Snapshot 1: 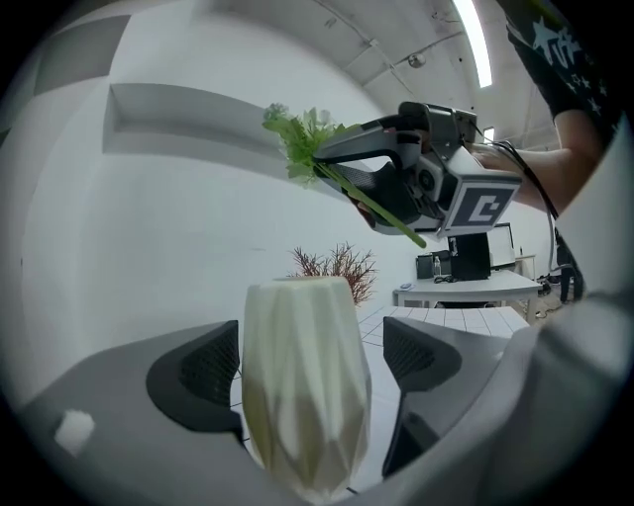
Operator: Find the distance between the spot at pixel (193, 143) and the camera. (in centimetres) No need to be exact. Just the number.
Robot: 35
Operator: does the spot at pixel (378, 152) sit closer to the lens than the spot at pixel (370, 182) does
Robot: yes
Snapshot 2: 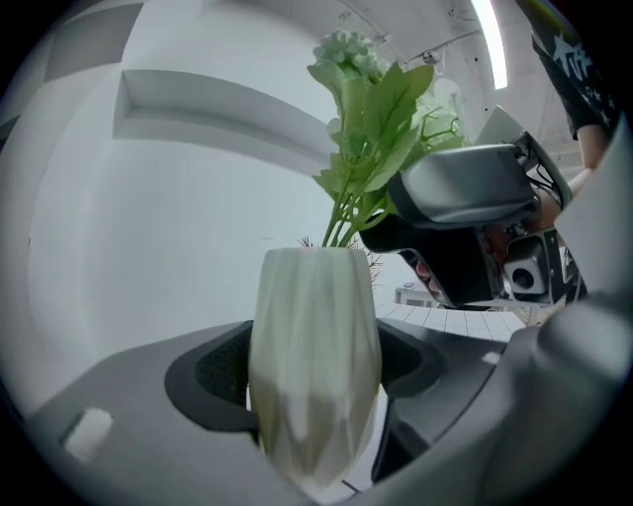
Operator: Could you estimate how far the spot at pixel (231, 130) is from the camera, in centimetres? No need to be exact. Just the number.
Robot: 41
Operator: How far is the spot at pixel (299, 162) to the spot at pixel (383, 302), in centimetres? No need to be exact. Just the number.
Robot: 96
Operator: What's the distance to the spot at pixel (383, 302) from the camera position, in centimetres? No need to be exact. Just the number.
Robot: 92
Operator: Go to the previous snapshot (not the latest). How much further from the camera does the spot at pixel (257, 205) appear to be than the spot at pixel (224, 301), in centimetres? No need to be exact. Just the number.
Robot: 11
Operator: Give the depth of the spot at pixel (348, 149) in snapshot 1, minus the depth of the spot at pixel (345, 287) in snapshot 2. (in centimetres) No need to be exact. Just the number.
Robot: 5
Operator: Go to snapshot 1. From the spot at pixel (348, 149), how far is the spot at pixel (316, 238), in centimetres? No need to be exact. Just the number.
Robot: 51
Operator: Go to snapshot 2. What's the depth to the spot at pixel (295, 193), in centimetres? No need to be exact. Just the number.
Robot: 56
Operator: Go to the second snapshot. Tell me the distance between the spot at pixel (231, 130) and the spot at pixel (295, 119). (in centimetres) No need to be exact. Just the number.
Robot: 23
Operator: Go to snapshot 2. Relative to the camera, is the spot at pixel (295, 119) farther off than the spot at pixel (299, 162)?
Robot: no
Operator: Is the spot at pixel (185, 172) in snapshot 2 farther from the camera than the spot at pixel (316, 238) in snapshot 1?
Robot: no
